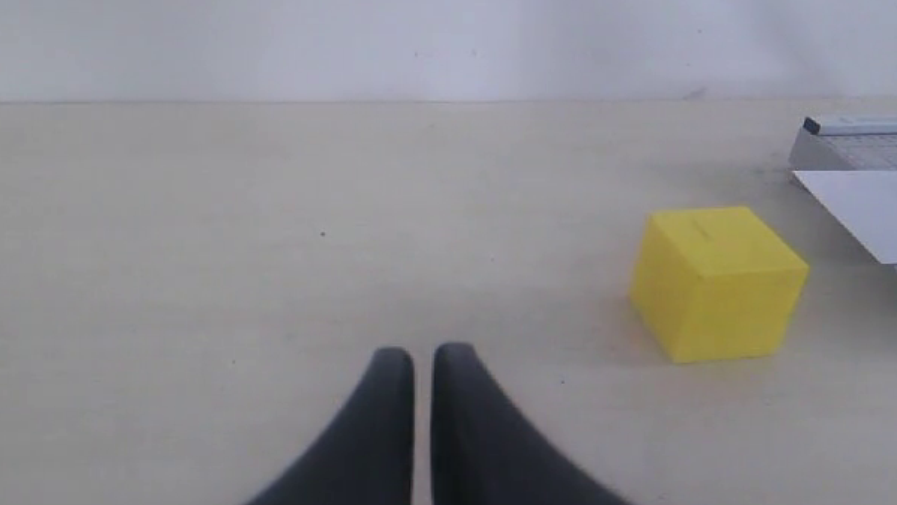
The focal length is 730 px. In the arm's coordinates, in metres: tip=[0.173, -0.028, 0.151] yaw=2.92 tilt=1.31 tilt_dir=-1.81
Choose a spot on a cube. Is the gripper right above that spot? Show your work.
Cube: pixel (718, 282)
Spot straight below the gripper: below the picture
Error right in the picture: about 0.152 m
Error up in the picture: about 0.203 m
Picture right, in the arm's axes = (cos(yaw), sin(yaw)) = (cos(2.92), sin(2.92)) = (-0.976, 0.220)
Picture up, in the arm's axes = (-sin(yaw), cos(yaw)) = (-0.220, -0.976)
Move = error right * picture right + error up * picture up = 0.152 * (-0.976, 0.220) + 0.203 * (-0.220, -0.976) = (-0.193, -0.165) m
Goal = tip + move = (0.173, -0.028) + (-0.193, -0.165) = (-0.020, -0.193) m
Distance to move = sqrt((-0.193)^2 + (-0.165)^2) = 0.254 m
Lined up (within 0.02 m)? 0.254 >= 0.02, so no
